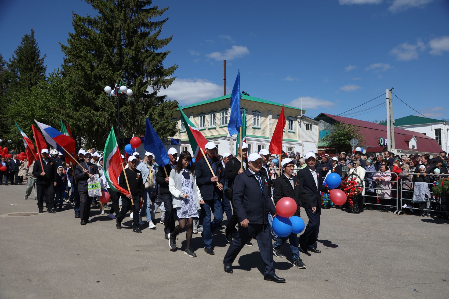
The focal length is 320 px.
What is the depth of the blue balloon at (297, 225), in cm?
546.9
